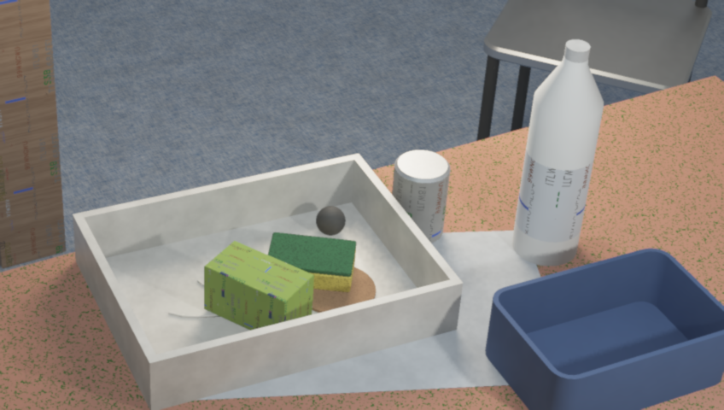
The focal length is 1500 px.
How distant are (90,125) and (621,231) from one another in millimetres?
1934

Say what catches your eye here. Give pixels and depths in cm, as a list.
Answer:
- can [423, 190]: 195.1 cm
- bottle [558, 161]: 189.3 cm

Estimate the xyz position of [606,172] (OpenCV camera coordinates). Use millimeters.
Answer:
(356, -48, 2182)

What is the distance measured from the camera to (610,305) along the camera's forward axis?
1917 mm

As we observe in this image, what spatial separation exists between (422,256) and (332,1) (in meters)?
2.483

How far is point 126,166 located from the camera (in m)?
3.560

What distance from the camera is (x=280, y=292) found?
179.3cm

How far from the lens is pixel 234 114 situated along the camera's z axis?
3.774 metres

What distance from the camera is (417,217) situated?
1977 millimetres

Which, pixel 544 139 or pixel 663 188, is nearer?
pixel 544 139

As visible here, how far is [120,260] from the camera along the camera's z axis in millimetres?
1939

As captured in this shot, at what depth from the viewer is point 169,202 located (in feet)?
6.351

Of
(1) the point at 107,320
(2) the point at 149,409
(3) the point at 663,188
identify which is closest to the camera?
(2) the point at 149,409

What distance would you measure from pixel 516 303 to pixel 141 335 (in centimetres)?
45.6

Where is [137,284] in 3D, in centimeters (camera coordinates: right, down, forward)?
(-28.5, 10.1, 190.2)

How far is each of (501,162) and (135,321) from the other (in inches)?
26.64

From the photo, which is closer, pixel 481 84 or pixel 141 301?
pixel 141 301

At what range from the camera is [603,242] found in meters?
2.043
